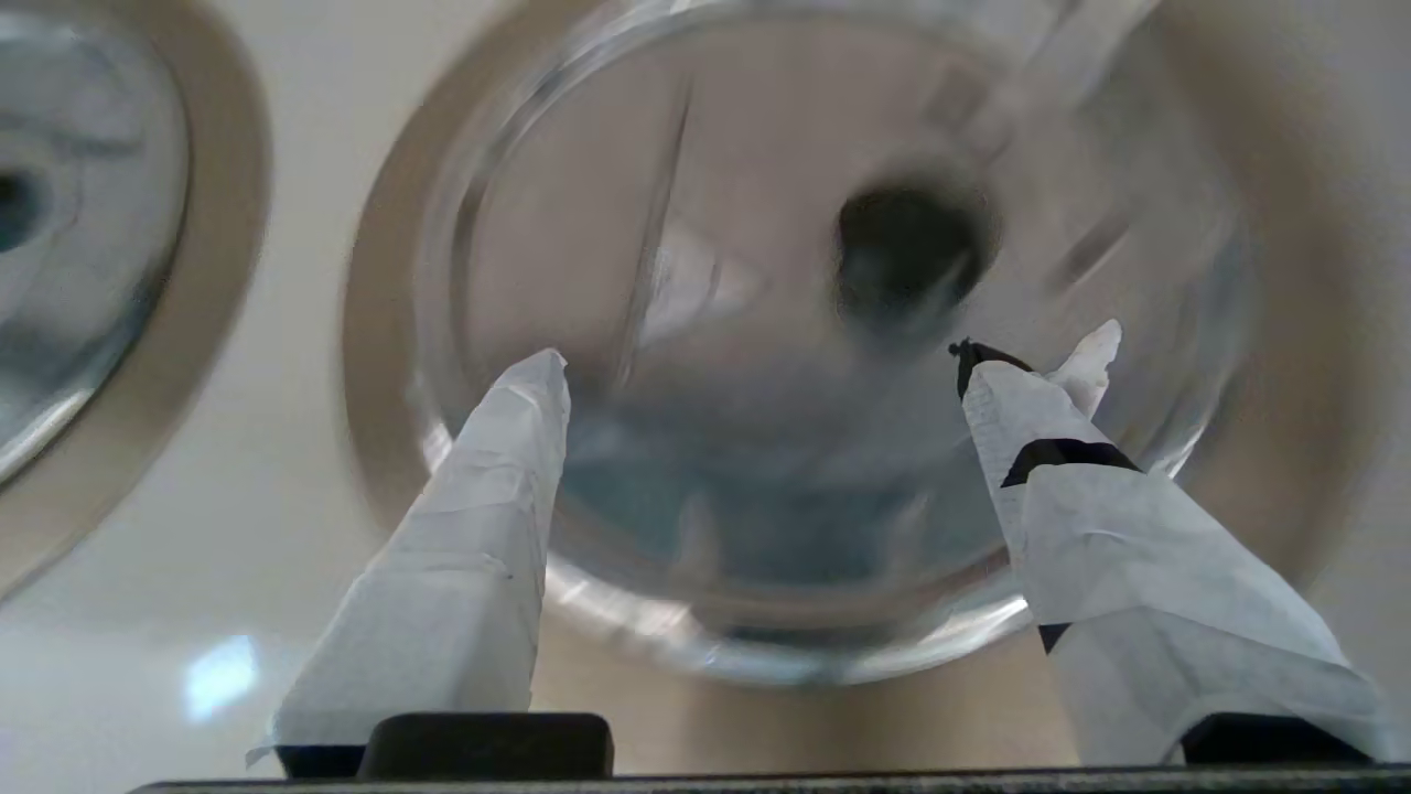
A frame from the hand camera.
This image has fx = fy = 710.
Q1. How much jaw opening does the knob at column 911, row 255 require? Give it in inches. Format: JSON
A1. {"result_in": 1.8}

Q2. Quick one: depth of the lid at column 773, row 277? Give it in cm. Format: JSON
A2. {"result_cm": 22.9}

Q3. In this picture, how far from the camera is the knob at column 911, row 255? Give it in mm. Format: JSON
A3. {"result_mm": 225}

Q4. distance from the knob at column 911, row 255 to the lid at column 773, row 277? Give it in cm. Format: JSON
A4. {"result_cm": 4.4}

